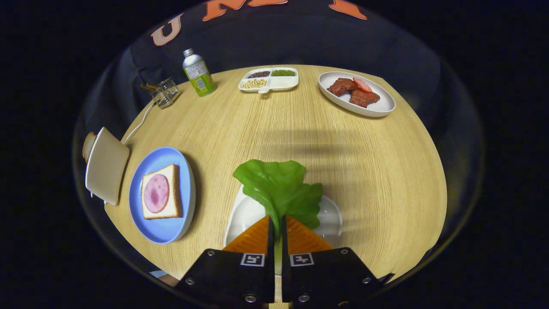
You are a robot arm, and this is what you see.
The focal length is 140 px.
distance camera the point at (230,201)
Around 7.3 inches.
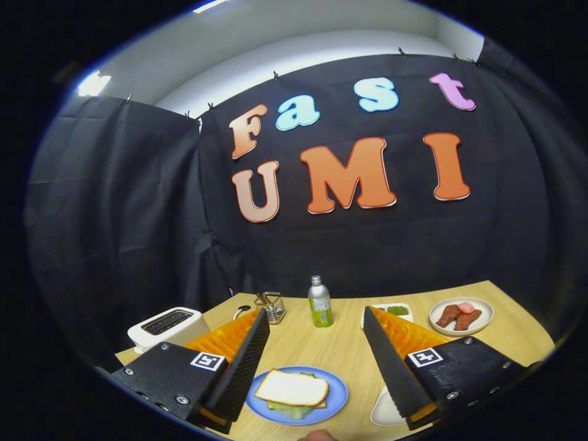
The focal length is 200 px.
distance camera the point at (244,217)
Around 41.8 inches.
